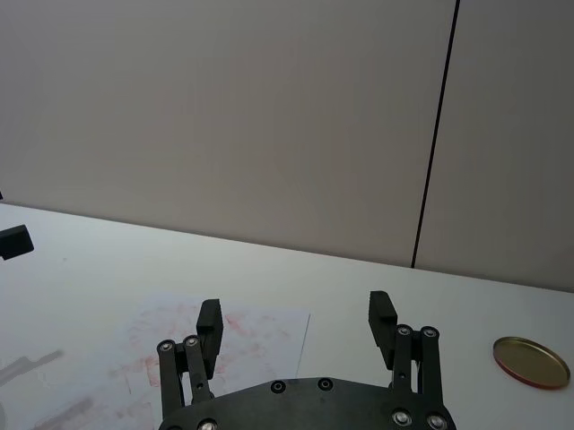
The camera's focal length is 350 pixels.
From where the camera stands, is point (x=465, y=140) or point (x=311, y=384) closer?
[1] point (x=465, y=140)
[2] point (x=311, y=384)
[2]
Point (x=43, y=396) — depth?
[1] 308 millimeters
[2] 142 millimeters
[1]
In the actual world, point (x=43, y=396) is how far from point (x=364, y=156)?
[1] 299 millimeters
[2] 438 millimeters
[2]
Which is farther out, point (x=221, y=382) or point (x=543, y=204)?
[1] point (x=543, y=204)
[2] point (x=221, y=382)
[1]
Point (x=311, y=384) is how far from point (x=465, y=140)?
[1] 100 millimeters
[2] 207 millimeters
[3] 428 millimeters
[3]
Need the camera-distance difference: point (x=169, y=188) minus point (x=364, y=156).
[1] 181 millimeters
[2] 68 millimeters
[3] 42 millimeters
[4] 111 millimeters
[4]
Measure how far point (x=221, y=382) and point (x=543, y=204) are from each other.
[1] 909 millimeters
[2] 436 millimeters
[2]
